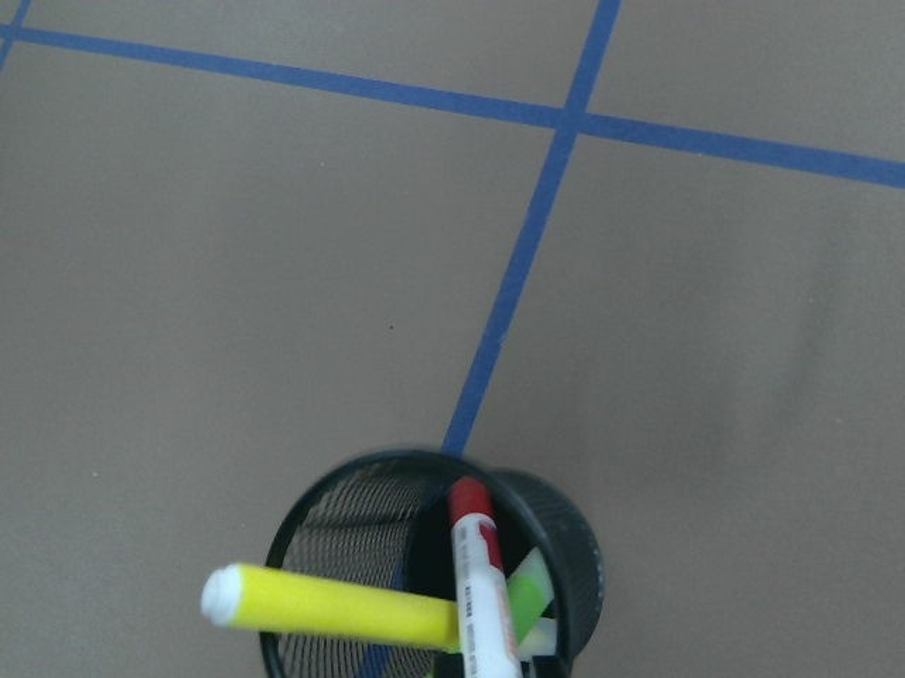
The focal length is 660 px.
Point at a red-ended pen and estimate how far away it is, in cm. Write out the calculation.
Position in the image: (485, 617)
Opposite edges: (457, 583), (503, 575)
Size in pixels = sqrt((503 - 457)^2 + (583 - 575)^2) = 47 px
Physical size: about 1.3 cm
Distance = focal length * physical size / size in pixels = 660 * 1.3 / 47 = 18.3 cm
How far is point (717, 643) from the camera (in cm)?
23.5
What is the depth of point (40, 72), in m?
0.426
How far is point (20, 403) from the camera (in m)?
0.373
